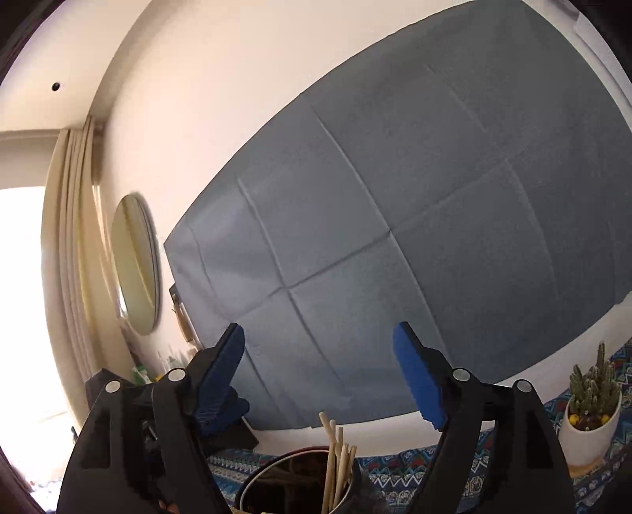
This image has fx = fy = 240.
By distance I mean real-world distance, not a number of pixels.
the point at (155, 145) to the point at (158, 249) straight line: 0.371 meters
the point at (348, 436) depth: 0.415 meters
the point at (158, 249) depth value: 0.666 meters
